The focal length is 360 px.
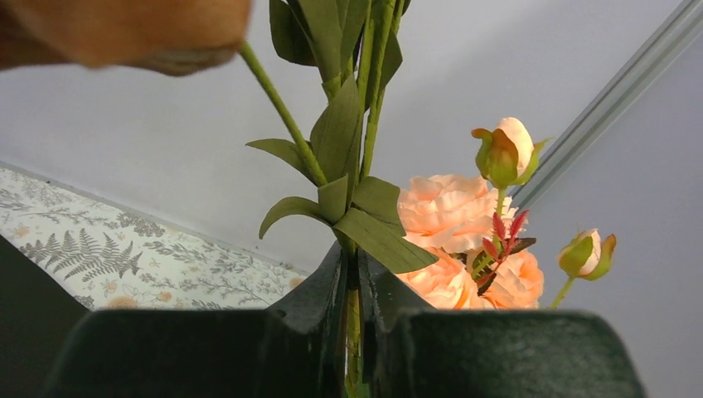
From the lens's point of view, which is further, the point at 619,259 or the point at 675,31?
the point at 675,31

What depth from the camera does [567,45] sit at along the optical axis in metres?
0.50

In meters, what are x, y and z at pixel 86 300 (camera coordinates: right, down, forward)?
(-0.373, 0.135, 0.493)

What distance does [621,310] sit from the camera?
1.340ft

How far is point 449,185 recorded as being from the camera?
0.614 ft

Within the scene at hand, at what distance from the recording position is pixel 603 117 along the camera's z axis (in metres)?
0.53

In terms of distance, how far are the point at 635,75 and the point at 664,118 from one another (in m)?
0.08

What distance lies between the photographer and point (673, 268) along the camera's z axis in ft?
1.24

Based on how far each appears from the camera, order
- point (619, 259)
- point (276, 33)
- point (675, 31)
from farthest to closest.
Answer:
point (675, 31) → point (619, 259) → point (276, 33)

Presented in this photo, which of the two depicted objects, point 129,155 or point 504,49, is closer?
point 504,49

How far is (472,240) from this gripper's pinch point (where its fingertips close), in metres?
0.07

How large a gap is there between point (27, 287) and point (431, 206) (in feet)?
1.84

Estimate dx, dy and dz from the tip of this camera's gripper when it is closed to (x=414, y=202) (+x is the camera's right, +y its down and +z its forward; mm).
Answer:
(33, -19, 42)

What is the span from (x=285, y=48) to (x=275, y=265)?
63.0cm

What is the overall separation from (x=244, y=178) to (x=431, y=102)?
334 millimetres

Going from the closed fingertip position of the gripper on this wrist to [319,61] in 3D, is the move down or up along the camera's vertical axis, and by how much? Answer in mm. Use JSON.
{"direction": "up", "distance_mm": 61}

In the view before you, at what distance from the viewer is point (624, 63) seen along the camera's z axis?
507 mm

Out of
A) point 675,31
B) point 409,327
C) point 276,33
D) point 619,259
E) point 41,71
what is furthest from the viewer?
point 41,71

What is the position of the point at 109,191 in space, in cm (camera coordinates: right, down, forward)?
(-44.0, -2.0, 63.6)

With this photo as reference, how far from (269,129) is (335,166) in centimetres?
47.5

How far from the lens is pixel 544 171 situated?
58.5 centimetres

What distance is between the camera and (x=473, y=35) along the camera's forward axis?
49.2 centimetres

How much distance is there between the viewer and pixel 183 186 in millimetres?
628

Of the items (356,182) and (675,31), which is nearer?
(356,182)

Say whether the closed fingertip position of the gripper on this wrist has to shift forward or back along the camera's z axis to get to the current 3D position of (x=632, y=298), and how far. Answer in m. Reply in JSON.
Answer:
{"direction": "forward", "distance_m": 0.253}

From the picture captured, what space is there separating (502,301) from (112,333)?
0.21 m

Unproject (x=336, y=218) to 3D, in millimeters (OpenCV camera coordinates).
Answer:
(-6, 5, 123)
